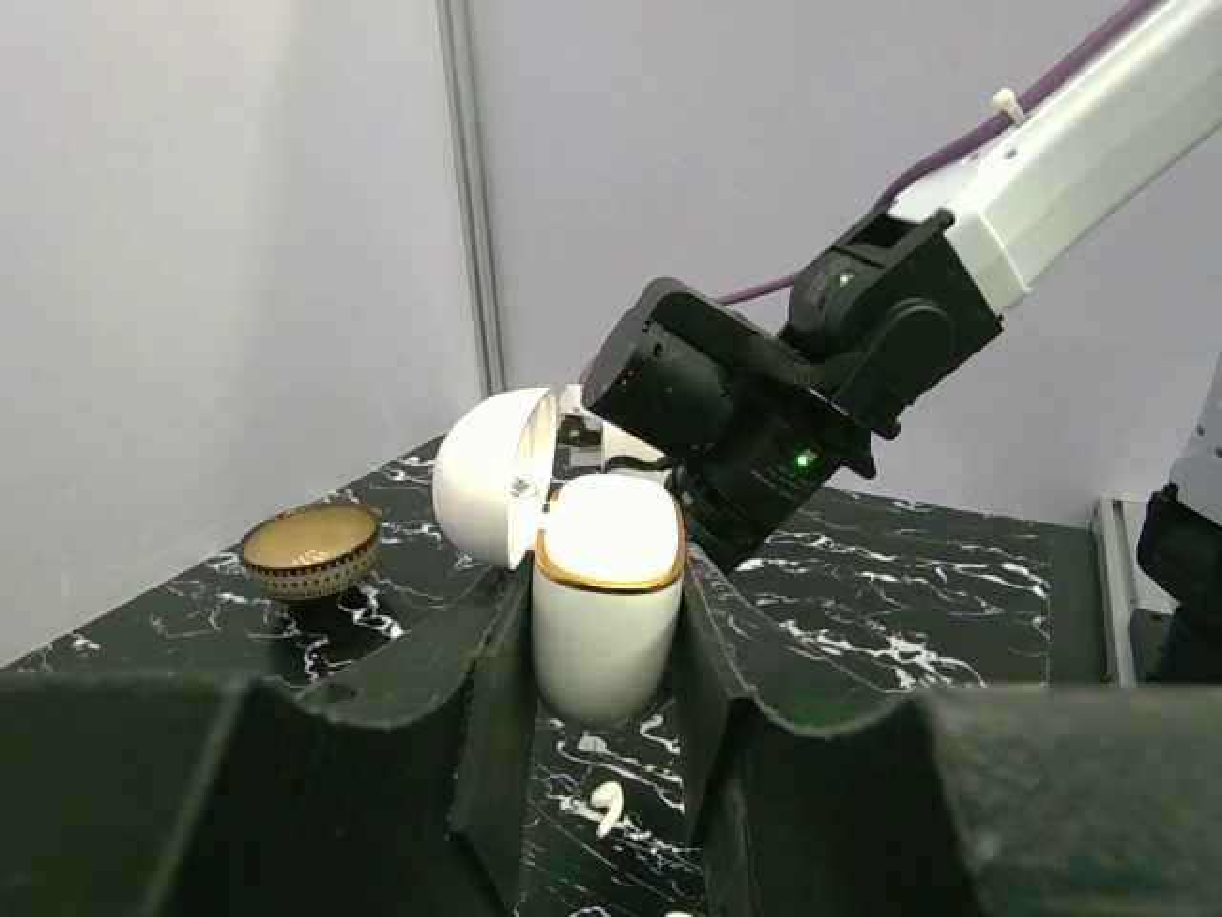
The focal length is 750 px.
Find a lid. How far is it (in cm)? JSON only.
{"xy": [499, 453], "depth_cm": 12.1}
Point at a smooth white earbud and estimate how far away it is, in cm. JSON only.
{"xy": [608, 797], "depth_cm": 43.3}
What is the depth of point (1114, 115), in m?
0.293
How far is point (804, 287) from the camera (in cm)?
34.5
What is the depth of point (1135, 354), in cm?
68.3
